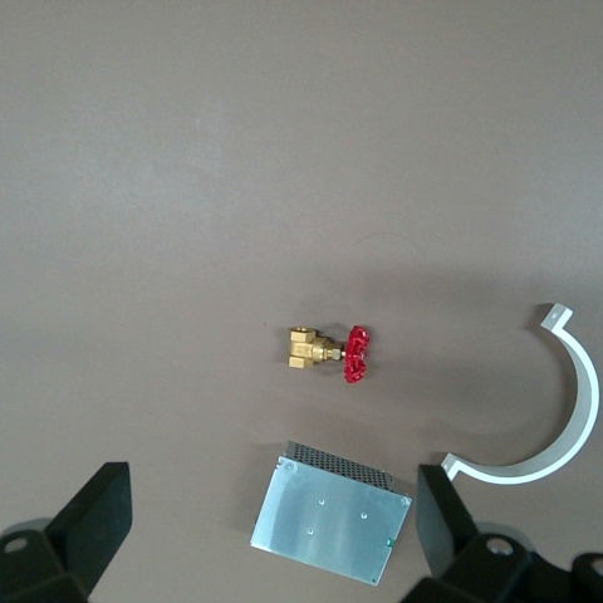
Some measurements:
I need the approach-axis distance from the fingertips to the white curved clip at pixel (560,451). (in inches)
11.2in.
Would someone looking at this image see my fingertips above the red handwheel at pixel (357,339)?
No.
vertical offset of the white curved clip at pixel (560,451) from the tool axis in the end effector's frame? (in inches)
3.9in down.
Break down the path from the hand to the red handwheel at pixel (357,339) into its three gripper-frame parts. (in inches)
2.2in right / 0.4in up / 10.5in forward.
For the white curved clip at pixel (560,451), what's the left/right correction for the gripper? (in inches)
9.9in right.
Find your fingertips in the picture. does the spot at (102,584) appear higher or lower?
Lower.
